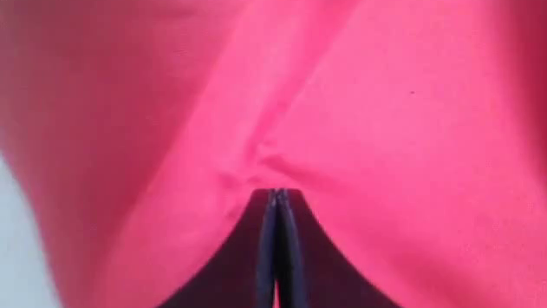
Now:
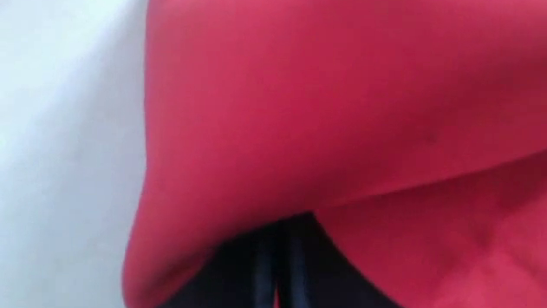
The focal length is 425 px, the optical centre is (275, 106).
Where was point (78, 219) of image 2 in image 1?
out of view
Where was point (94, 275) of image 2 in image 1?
out of view
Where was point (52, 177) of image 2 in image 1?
out of view
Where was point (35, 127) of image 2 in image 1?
out of view
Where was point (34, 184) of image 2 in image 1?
out of view
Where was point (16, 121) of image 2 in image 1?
out of view
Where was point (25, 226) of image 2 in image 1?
out of view
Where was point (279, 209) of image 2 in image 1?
on the gripper
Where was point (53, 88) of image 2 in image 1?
out of view
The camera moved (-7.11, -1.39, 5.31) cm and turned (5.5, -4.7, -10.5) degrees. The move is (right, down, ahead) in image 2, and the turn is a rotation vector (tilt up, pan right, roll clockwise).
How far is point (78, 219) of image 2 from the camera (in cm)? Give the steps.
In image 1: out of view, so can't triangulate
Depth ≈ 13.7 cm
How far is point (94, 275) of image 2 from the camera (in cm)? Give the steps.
In image 1: out of view, so can't triangulate
Depth ≈ 13.4 cm
